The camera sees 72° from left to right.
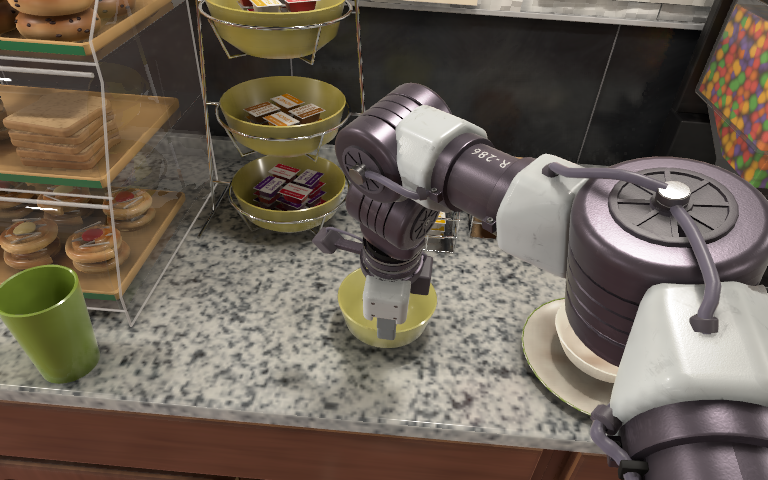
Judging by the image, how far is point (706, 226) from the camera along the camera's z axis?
0.258 meters

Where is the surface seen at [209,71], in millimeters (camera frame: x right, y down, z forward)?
(-353, -341, 1073)

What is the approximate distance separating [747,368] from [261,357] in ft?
2.073

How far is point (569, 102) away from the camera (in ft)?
3.479

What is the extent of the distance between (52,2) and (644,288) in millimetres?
710

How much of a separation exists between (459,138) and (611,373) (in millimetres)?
449

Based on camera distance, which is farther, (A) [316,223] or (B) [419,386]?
(A) [316,223]

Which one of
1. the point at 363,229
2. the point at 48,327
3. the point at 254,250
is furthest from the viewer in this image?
the point at 254,250

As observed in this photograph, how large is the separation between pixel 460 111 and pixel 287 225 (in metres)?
0.440

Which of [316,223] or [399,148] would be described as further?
[316,223]

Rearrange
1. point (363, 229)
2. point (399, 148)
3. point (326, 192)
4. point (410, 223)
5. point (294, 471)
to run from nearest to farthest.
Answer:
point (399, 148) < point (410, 223) < point (363, 229) < point (294, 471) < point (326, 192)

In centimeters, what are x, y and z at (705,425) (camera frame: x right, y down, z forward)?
(12.4, 7.2, 20.5)

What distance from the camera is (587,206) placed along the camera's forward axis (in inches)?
11.27

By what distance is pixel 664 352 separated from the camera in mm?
223

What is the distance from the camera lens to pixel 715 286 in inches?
8.90

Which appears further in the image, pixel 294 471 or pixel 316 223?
pixel 316 223

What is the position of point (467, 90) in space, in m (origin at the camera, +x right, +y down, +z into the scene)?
(0.167, -0.299, 1.060)

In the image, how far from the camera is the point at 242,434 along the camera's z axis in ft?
2.454

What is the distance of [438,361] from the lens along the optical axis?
2.476ft

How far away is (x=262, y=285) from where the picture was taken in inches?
33.85

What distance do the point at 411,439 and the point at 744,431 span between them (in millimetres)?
575

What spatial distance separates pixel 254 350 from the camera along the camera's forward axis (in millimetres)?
754

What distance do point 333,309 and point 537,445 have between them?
34.8cm
